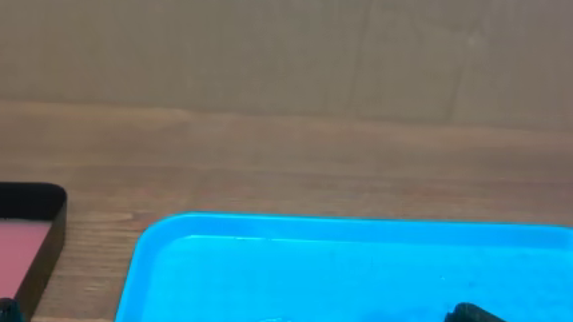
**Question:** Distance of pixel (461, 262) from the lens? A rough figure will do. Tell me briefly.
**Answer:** Roughly 38 centimetres.

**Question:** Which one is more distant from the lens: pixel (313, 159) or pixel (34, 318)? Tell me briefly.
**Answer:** Pixel (313, 159) is the farther one.

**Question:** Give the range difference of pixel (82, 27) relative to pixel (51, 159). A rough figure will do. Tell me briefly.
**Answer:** My estimate is 10 centimetres.

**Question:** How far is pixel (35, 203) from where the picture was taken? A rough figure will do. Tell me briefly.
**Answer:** Roughly 33 centimetres from the viewpoint.

